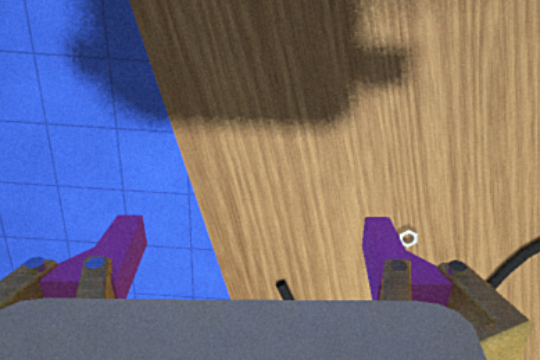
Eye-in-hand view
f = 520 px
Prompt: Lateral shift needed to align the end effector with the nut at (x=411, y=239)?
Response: Right by 7.7 centimeters

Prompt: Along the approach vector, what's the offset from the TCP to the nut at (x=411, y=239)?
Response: 10.0 centimeters

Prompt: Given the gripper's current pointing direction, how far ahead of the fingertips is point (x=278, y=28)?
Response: 11.2 centimeters

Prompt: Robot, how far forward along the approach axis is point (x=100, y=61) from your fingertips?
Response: 11.4 centimeters

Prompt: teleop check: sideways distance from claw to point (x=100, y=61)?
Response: Left by 7.9 centimeters

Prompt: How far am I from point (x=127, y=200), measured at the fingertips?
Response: 14.7 centimeters

